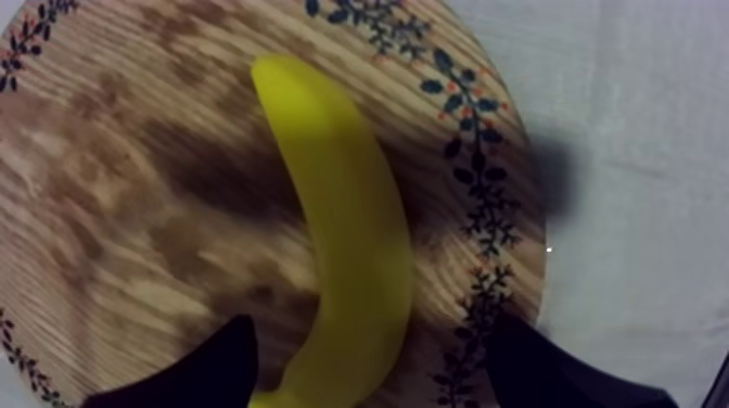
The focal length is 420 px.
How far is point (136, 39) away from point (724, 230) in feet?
1.028

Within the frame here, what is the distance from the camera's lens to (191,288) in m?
0.190

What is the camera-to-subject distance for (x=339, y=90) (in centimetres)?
15.7

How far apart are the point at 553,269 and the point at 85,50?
0.251 m

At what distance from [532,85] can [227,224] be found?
144mm

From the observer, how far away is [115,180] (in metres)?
0.179

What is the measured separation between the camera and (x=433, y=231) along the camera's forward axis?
0.544 ft

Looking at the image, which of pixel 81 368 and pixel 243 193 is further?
pixel 81 368

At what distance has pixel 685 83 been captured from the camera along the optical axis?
14.9 centimetres

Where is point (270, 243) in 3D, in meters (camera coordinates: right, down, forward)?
(-0.041, 0.016, 0.181)

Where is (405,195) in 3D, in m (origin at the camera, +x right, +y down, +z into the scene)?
(0.016, -0.005, 0.164)

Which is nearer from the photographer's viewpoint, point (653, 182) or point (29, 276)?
point (653, 182)

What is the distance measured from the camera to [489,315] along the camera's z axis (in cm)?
16.8

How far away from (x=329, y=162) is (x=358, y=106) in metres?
0.025

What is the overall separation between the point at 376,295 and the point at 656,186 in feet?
0.460

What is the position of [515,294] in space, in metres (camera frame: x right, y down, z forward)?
(0.063, 0.036, 0.165)

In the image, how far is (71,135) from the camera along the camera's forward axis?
17.7 cm

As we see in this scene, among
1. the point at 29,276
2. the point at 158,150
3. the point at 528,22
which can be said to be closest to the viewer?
the point at 528,22

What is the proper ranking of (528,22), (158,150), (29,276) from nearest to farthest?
1. (528,22)
2. (158,150)
3. (29,276)

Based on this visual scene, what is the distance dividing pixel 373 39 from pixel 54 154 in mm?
176

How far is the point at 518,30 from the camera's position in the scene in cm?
15.3

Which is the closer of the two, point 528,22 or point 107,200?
point 528,22

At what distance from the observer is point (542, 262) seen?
16.1 cm
